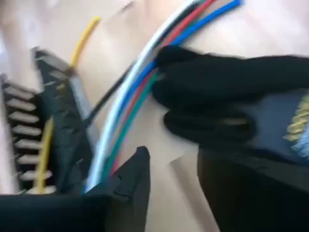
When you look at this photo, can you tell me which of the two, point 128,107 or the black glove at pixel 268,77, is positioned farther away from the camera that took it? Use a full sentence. Depth comparison of point 128,107 and the black glove at pixel 268,77: the farther is point 128,107.
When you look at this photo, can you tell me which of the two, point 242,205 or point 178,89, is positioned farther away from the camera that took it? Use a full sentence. Depth comparison of point 242,205 and point 178,89: the farther is point 178,89.
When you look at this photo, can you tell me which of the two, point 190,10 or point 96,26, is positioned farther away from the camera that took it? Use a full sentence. Depth comparison of point 190,10 and point 96,26: the farther is point 96,26.
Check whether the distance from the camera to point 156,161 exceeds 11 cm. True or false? True
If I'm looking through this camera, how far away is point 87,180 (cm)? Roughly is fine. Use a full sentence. Point 87,180 is at a depth of 15 cm.
